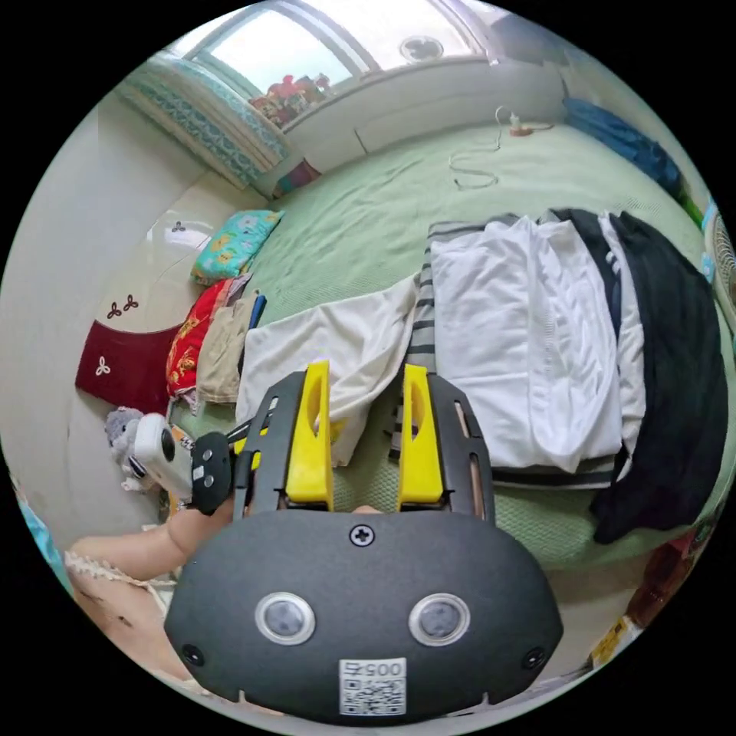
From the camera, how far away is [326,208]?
2.211ft

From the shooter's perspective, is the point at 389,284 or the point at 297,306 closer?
the point at 389,284

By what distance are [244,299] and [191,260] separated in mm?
704

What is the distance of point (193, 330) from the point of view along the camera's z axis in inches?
26.40

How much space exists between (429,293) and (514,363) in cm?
14.8

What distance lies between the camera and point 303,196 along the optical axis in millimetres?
919

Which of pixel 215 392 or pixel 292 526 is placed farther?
pixel 215 392

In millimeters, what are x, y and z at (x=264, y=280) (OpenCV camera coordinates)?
(-392, -337, 691)

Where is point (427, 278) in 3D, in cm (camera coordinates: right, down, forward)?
(8.2, -13.5, 28.7)

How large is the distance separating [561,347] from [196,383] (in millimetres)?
842

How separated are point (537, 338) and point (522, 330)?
1.8 centimetres

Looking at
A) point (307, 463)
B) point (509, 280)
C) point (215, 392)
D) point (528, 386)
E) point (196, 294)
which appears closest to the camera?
point (307, 463)

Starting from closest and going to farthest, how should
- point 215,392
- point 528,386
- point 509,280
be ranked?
point 528,386 < point 509,280 < point 215,392

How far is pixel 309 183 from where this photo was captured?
1.006m

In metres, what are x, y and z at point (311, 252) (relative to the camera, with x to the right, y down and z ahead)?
(-0.173, -0.349, 0.559)

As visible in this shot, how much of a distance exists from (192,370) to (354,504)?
0.768 metres

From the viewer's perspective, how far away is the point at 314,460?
68 millimetres

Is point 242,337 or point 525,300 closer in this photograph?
point 525,300

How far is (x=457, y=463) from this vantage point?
0.067 m

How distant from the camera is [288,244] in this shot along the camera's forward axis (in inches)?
27.66

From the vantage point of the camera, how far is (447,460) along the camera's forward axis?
6.8cm

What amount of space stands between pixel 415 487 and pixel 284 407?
59mm

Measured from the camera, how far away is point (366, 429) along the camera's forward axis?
0.989 ft
